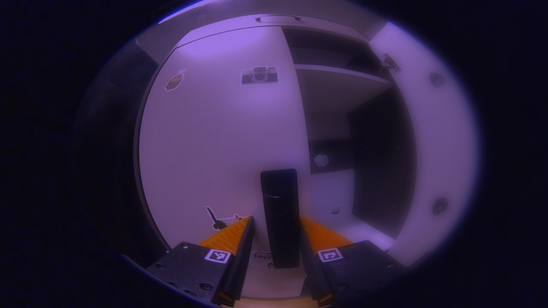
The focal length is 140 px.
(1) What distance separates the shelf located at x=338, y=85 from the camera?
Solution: 9.1 inches or so.
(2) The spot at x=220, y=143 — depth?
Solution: 5.5 inches.
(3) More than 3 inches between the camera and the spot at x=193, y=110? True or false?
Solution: true
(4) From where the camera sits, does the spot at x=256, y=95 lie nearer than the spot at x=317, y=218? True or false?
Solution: true
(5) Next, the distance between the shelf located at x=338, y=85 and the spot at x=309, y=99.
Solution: My estimate is 3.7 inches.
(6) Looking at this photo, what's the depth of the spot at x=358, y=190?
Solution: Maybe 15.9 inches.
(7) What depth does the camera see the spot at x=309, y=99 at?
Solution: Roughly 12.3 inches.
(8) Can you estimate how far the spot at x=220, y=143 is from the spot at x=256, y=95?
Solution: Looks like 2.9 inches.
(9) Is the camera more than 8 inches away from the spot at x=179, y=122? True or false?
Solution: false
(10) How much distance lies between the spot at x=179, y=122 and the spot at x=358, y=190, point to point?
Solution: Somewhere around 20.9 inches.
